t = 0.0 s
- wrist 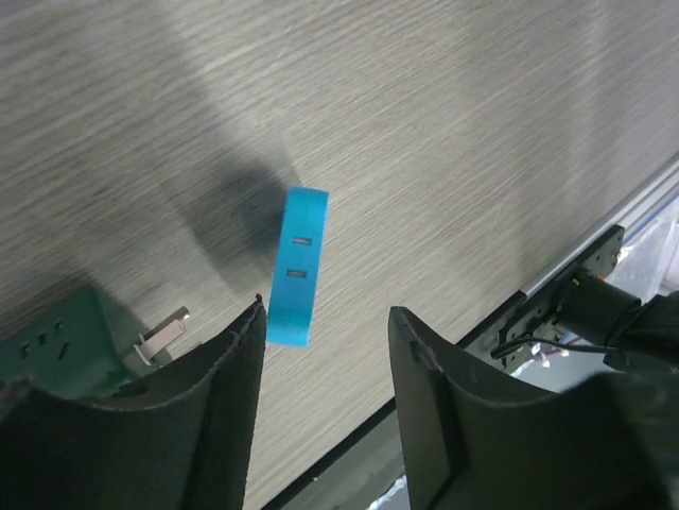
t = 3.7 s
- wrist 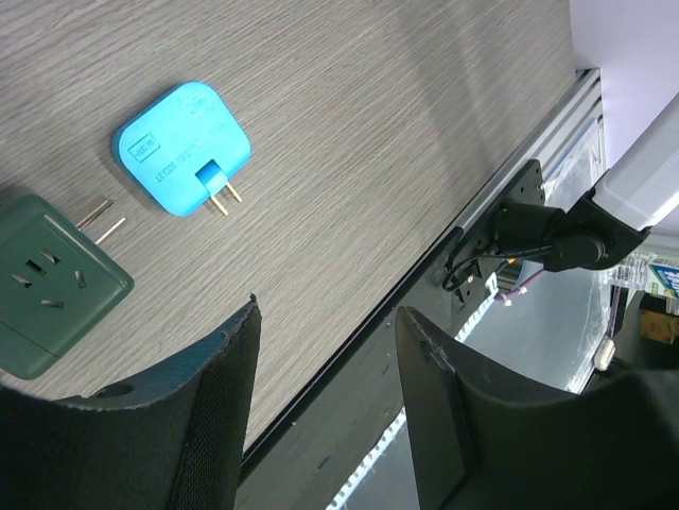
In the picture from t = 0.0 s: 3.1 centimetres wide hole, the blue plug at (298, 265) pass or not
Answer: Yes.
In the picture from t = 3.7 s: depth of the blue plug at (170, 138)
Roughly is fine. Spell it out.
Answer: Twenty-two centimetres.
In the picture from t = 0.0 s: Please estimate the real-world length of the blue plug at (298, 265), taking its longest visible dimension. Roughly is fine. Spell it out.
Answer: Six centimetres.
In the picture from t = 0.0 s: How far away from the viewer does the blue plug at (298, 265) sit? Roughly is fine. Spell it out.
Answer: Sixteen centimetres.
